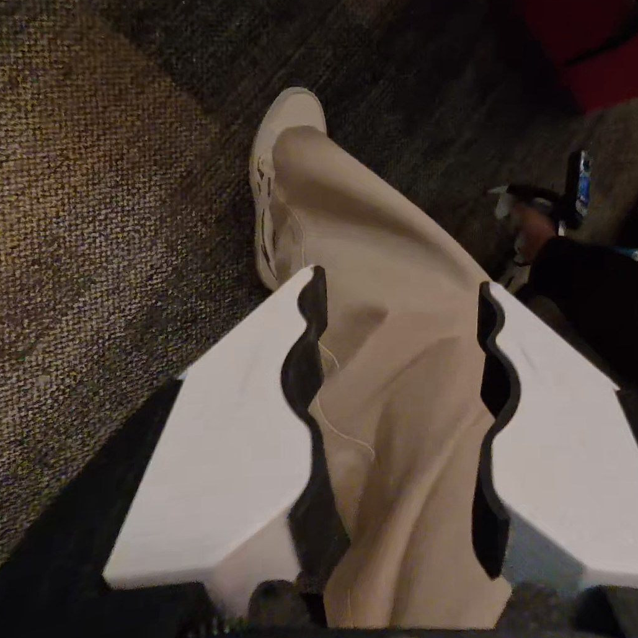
- What's the camera depth reading for point x=32, y=21 in centimeters? Round it. Number only.
= 64
- How far into the scene is point x=617, y=182, counting from the camera in centimeters? Round it. Number only.
= 105
- What distance separates point x=617, y=182 from point x=624, y=47 in centimeters? Round it. Number only.
= 38
- Say how far point x=600, y=169 is from point x=172, y=319. Give it in centimeters. Round it. Number only.
= 94
- Camera distance of point x=107, y=181 in centimeters? Round it. Number only.
= 69
- Could you check if point x=172, y=319 is closer to the camera than 30 centimeters? Reply YES or NO.
= NO.
- I'd like the distance from the camera to point x=624, y=47. Give it in centimeters. Round it. Number only.
= 75
